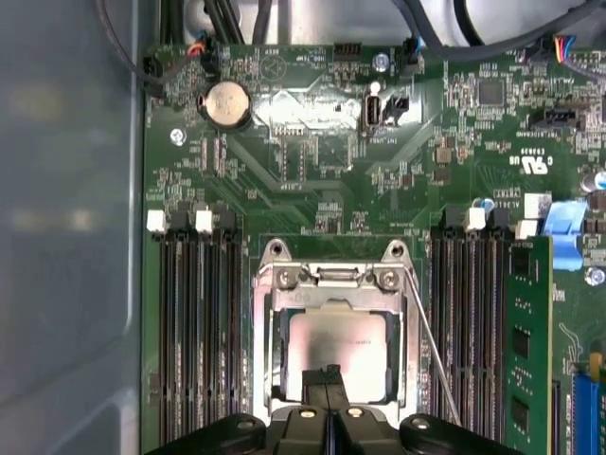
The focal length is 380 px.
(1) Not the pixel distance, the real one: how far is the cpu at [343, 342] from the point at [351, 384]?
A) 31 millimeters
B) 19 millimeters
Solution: B
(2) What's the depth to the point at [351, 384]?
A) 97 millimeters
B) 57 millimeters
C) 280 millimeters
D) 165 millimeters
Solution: D
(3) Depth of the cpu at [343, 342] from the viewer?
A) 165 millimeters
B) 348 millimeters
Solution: A
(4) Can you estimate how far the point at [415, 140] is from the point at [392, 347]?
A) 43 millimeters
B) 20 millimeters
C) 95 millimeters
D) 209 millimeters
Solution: C
